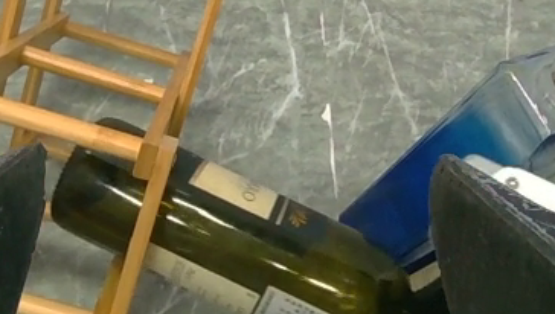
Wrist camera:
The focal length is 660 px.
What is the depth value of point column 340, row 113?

Somewhere near 66.1 cm.

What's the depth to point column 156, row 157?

It's roughly 33.1 cm from the lens.

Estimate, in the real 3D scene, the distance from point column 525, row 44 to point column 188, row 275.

approx 56.0 cm

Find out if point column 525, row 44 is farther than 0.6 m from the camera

yes

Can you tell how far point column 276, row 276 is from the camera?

Roughly 36.3 cm from the viewpoint.

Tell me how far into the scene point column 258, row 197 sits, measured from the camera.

It's 37.4 cm away.

